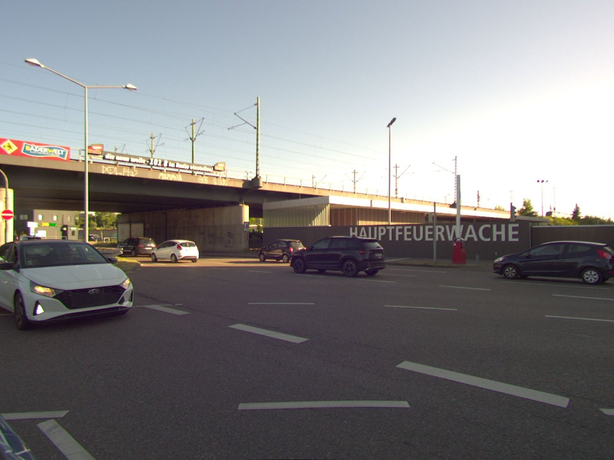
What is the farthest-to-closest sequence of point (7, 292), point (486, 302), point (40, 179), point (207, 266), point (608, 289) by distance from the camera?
point (40, 179) > point (207, 266) > point (608, 289) > point (486, 302) > point (7, 292)

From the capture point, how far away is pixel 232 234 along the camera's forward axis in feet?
130

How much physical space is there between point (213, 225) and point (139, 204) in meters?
8.71

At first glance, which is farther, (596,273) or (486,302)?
(596,273)

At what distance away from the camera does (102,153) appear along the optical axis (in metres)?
28.9

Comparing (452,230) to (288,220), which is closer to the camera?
(452,230)

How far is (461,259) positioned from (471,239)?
14.3 feet

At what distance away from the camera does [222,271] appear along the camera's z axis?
17711 mm

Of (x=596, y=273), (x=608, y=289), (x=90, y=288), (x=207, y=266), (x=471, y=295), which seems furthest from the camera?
(x=207, y=266)

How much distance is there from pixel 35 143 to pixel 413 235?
2738cm

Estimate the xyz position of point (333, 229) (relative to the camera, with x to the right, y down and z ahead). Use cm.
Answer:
(219, -2, 3212)

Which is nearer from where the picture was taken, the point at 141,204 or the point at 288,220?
the point at 288,220

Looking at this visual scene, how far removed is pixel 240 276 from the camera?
14.9 metres

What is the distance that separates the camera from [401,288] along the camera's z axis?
11684 mm

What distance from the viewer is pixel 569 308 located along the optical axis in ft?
26.3

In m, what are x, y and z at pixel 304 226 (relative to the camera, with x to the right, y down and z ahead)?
(-0.25, -0.31, 34.49)

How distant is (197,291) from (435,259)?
631 inches

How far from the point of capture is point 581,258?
13.3m

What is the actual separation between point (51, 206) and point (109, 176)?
1652cm

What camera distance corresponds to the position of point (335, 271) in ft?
50.6

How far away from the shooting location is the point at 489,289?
11.5m

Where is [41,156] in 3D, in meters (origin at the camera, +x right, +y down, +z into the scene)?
(-18.62, -5.03, 26.27)

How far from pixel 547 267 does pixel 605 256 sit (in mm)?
1690
